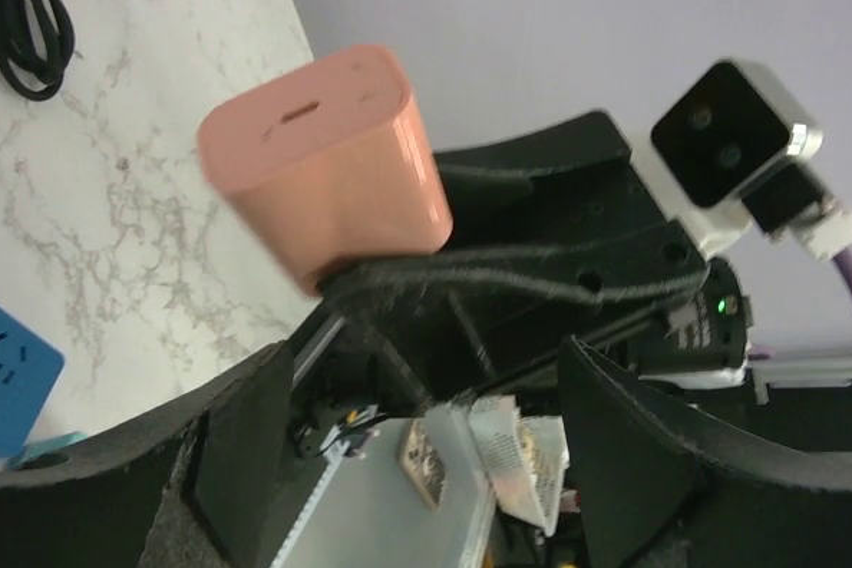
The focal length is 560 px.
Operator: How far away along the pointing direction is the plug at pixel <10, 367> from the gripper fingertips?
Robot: 5.5 centimeters more.
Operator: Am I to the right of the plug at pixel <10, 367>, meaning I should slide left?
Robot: yes
